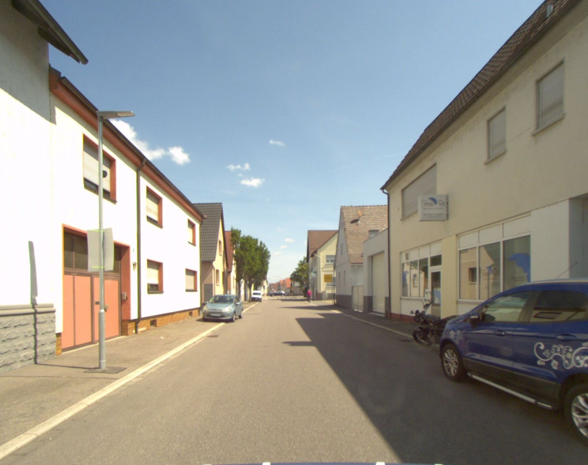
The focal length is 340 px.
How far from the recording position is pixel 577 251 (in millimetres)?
7439

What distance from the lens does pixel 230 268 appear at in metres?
39.3

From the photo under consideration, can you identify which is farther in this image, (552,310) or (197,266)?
(197,266)

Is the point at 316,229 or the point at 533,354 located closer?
the point at 533,354

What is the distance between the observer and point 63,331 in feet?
25.2

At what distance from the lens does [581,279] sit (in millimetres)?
7361

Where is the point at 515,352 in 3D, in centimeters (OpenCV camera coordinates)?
(271, 148, 419)

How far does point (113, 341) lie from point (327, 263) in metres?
45.9

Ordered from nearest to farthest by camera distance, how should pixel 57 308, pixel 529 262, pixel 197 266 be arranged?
pixel 57 308, pixel 529 262, pixel 197 266

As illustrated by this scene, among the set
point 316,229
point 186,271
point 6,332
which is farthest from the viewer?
point 316,229

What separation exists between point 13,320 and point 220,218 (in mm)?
24443

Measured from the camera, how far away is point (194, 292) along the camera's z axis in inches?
786

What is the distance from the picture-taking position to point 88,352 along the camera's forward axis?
832cm

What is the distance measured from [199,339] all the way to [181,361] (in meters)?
3.56

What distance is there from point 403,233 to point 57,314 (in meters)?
14.3

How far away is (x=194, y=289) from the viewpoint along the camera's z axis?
20.0m

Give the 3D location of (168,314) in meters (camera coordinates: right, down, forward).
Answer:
(-5.79, 3.73, 14.59)

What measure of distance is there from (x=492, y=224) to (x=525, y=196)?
1346 mm

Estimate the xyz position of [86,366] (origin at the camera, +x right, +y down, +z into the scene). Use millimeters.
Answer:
(-4655, 2936, 6745)

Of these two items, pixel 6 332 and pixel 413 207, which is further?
pixel 413 207

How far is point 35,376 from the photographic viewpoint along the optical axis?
5858 mm

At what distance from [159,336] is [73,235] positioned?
521 cm

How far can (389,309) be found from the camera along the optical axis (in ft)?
59.1
